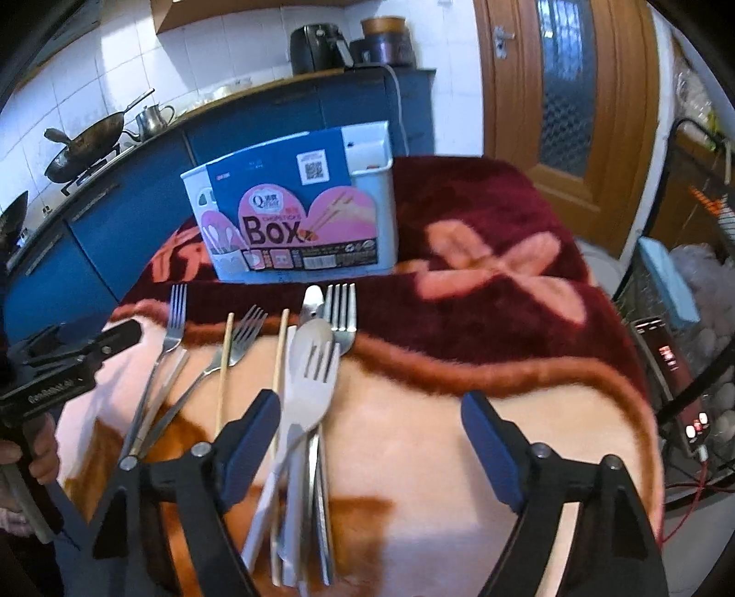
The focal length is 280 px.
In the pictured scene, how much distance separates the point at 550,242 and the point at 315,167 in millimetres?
231

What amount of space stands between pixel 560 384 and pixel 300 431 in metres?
0.156

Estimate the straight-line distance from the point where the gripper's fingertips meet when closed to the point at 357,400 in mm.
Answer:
34

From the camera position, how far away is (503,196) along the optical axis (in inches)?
11.73

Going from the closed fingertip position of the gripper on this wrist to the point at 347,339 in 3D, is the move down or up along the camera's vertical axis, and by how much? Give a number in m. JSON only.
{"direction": "up", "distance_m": 0.023}

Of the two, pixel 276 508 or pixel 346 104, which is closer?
pixel 276 508

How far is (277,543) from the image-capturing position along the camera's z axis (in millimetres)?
103

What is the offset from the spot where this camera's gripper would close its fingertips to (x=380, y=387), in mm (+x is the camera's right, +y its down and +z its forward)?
(6, 4, 35)

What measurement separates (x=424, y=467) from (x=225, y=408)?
0.434 feet

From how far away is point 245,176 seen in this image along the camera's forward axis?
176mm

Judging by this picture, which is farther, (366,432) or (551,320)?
(551,320)

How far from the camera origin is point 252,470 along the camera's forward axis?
77 millimetres

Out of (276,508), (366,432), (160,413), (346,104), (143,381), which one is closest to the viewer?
(276,508)

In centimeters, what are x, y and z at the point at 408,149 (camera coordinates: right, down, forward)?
(20.1, -84.2, 120.6)

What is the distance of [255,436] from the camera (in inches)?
3.31

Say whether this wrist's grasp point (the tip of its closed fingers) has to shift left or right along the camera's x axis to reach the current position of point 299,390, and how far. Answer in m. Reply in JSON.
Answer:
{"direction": "left", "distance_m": 0.040}

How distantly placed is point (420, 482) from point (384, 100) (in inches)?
51.01

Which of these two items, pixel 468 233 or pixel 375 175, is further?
pixel 468 233

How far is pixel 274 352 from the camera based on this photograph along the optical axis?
19.2 centimetres

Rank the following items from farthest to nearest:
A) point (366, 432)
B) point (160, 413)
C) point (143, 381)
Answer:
point (143, 381) → point (160, 413) → point (366, 432)

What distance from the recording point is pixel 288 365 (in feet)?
0.573

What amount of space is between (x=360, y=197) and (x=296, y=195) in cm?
4.6

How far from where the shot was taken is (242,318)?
219 mm

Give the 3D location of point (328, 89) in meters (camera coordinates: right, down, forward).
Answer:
(-0.137, -0.793, 0.730)

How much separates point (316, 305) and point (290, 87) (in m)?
0.850

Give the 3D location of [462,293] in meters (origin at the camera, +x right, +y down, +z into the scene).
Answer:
(0.070, -0.019, 0.201)

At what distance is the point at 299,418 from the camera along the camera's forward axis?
0.462ft
